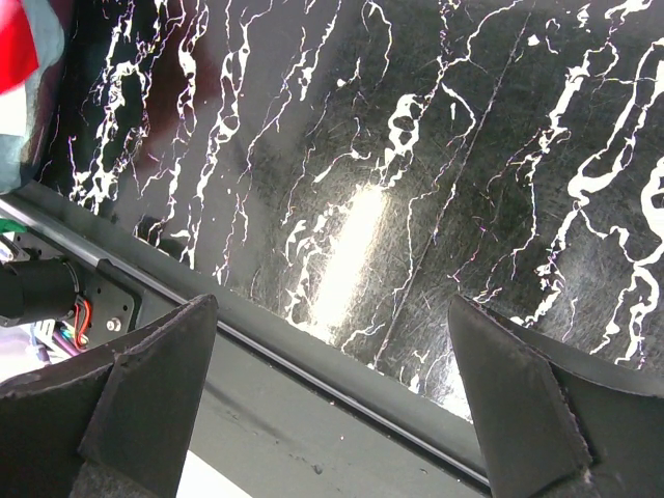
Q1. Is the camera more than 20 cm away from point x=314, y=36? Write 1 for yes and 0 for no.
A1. 1

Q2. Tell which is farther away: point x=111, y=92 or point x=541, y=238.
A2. point x=111, y=92

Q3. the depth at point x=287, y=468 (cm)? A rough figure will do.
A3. 34

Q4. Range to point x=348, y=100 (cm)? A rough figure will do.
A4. 31

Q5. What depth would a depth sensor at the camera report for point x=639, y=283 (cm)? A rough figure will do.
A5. 25

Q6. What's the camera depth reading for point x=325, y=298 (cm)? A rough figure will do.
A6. 33

